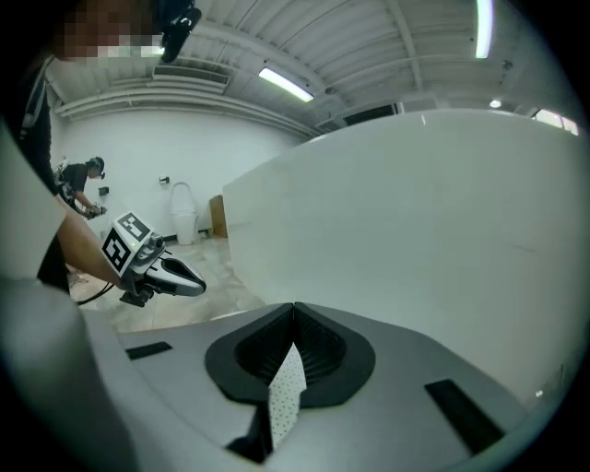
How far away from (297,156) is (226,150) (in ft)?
10.00

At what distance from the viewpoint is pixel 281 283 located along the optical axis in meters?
0.47

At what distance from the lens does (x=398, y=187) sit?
0.597ft

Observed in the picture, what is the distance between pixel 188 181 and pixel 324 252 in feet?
9.50

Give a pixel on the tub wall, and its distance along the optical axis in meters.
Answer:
[415, 230], 0.175 meters

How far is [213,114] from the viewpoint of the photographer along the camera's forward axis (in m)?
2.14

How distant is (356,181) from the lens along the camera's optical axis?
0.758 feet

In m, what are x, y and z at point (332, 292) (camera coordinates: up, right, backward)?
(-0.146, 0.097, -0.319)

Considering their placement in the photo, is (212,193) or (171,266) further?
(212,193)

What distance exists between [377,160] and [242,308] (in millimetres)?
700

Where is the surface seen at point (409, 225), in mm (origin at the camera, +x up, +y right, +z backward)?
(12, 183, -180)

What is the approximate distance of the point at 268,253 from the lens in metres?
0.50

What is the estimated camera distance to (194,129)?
2.00m

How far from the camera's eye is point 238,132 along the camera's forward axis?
2594 millimetres

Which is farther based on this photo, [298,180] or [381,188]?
[298,180]

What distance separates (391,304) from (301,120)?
4.66 m

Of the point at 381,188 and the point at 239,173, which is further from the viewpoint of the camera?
the point at 239,173

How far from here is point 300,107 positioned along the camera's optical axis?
2.79 meters
